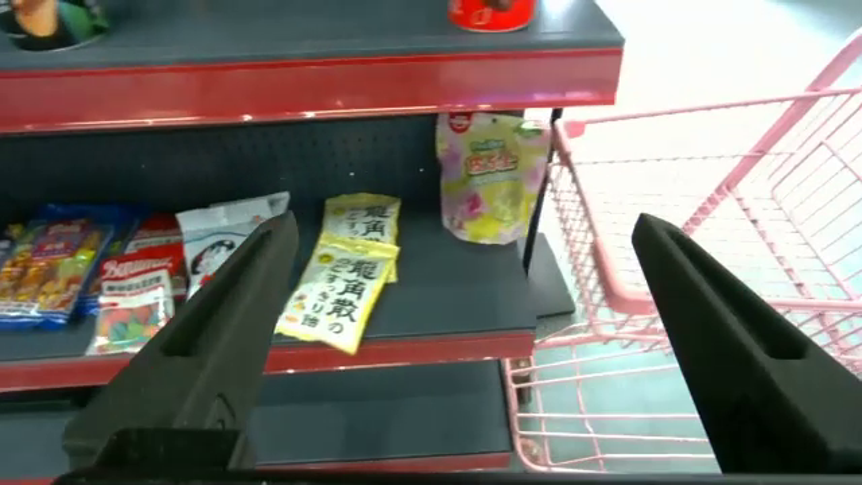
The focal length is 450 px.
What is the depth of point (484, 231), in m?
0.718
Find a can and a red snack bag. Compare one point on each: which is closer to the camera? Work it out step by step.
Can: at (43, 24), depth ~ 30.9 cm
Red snack bag: at (136, 298), depth ~ 65.1 cm
Depths: 30.9 < 65.1
Closer to the camera: can
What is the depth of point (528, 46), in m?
0.314
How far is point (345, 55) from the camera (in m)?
0.314
